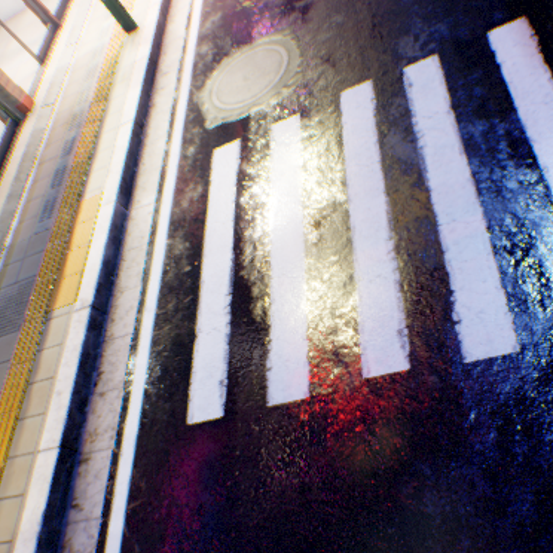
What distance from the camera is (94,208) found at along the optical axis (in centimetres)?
579

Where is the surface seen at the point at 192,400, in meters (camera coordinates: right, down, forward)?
(-0.66, 1.02, 3.85)

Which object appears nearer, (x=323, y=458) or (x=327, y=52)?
(x=323, y=458)

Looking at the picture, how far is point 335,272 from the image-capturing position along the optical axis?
12.6 feet

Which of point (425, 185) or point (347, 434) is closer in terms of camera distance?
point (347, 434)

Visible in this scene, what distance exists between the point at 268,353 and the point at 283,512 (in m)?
1.21

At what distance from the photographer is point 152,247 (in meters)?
5.24

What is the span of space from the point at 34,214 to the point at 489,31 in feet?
18.0

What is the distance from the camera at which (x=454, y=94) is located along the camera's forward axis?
426cm

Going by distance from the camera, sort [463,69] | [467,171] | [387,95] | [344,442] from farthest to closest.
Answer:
[387,95], [463,69], [467,171], [344,442]

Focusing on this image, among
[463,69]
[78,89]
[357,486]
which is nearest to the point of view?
[357,486]

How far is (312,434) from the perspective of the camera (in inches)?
124

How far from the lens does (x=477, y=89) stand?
13.6ft

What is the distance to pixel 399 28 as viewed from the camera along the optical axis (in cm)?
518

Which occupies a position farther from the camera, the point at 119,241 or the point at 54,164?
the point at 54,164

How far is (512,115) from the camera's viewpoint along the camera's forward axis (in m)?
3.81

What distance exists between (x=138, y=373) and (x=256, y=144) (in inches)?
104

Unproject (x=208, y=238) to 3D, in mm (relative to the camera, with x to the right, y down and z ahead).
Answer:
(-630, -338, 4864)

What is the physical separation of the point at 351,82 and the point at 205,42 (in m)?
2.98

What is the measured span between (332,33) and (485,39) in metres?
1.90

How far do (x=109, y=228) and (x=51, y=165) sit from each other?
214 cm

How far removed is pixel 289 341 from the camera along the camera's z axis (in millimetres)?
3693

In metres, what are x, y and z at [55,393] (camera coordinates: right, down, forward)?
(-1.93, 1.06, 4.40)
